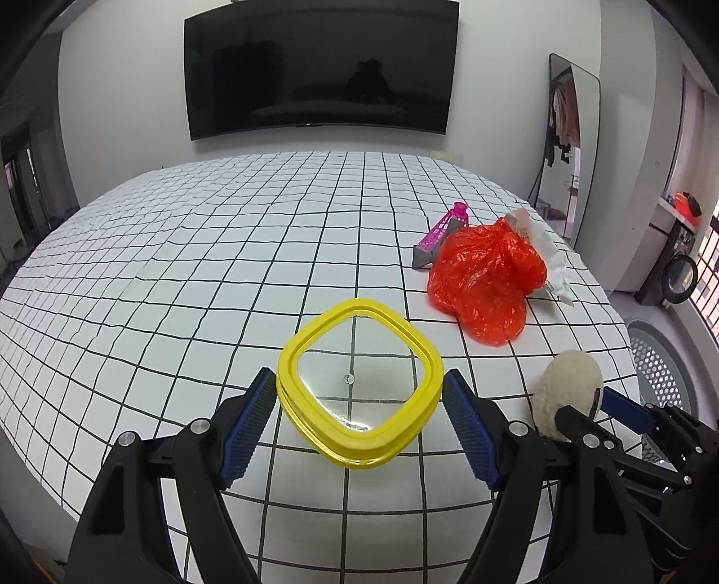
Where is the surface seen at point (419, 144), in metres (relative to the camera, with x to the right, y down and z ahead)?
(0.322, -0.844, 1.293)

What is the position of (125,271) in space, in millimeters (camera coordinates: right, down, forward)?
(-319, -40, 272)

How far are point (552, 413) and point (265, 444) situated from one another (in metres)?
0.190

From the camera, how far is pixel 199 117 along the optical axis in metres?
1.082

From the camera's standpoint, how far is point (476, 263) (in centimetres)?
21.7

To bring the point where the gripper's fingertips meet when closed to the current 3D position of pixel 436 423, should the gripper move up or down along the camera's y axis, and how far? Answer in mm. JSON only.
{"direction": "down", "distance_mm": 48}

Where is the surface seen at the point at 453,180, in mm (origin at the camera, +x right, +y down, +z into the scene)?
(203, -263, 538)

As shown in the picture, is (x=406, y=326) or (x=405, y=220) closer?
(x=406, y=326)

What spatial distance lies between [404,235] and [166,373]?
306 mm

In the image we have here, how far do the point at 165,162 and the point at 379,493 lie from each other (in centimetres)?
198.4

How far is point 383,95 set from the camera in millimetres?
1078

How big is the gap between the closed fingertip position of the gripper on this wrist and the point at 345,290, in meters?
0.139

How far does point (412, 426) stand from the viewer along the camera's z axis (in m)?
0.094

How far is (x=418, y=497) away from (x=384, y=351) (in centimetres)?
10.1

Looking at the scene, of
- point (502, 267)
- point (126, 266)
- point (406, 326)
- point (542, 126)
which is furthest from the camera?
point (542, 126)

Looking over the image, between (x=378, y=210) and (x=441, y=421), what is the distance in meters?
0.304

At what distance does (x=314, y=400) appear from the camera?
100 mm

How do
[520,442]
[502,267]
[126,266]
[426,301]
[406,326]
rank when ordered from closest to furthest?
[520,442] < [406,326] < [502,267] < [426,301] < [126,266]

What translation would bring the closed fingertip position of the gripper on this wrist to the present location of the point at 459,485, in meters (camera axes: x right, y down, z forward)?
(0.063, 0.081, 0.006)

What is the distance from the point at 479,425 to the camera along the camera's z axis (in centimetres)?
7.6

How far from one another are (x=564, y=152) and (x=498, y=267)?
113.04 inches

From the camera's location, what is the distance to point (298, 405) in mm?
96

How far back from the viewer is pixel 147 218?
0.383 meters

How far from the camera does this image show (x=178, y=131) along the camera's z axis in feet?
3.786

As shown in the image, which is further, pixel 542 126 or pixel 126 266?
pixel 542 126

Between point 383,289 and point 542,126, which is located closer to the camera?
point 383,289

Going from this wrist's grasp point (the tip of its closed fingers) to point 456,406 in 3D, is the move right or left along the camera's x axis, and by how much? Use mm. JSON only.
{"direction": "right", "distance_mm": 37}
